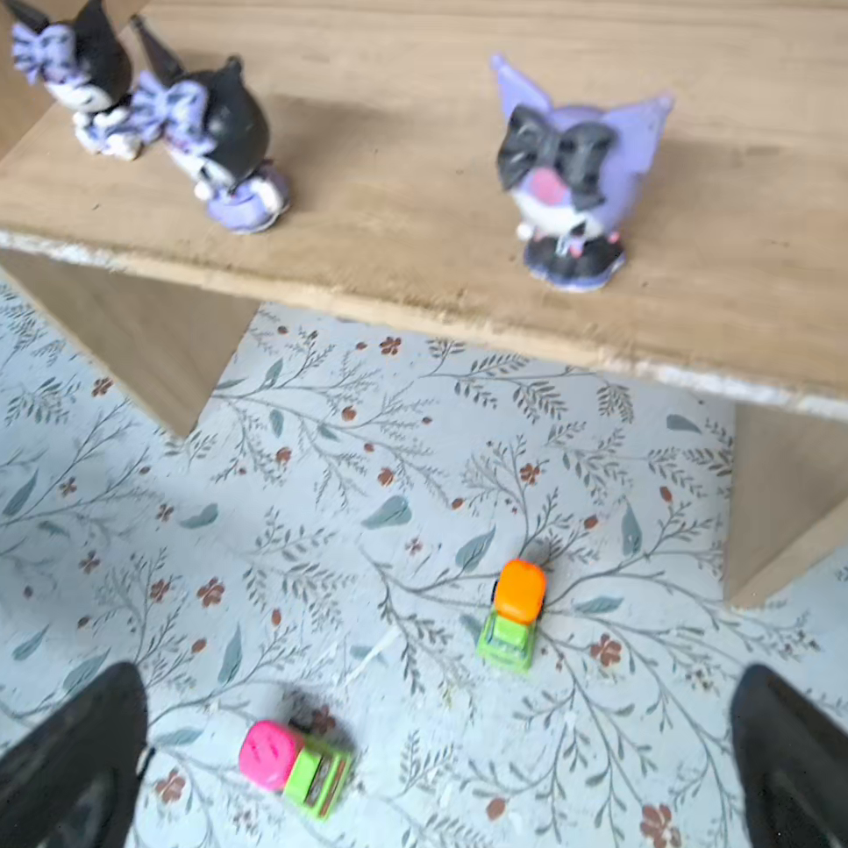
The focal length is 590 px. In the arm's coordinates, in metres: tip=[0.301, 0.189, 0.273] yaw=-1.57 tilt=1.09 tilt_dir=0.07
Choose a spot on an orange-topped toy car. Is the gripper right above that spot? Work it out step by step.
Orange-topped toy car: at (519, 593)
Where the gripper would land: (501, 768)
Error right in the picture ~ 0.016 m
Error up in the picture ~ 0.073 m
Picture right, in the arm's axes = (cos(yaw), sin(yaw)) = (cos(-1.57), sin(-1.57)) = (0.001, -1.000)
Picture up, in the arm's axes = (-sin(yaw), cos(yaw)) = (1.000, 0.001)
Move = error right * picture right + error up * picture up = 0.016 * (0.001, -1.000) + 0.073 * (1.000, 0.001) = (0.073, -0.016) m
Target = tip + move = (0.301, 0.189) + (0.073, -0.016) = (0.374, 0.173) m
Distance to move = sqrt(0.073**2 + (-0.016)**2) = 0.075 m
Lined up (within 0.02 m)? 0.075 >= 0.02, so no
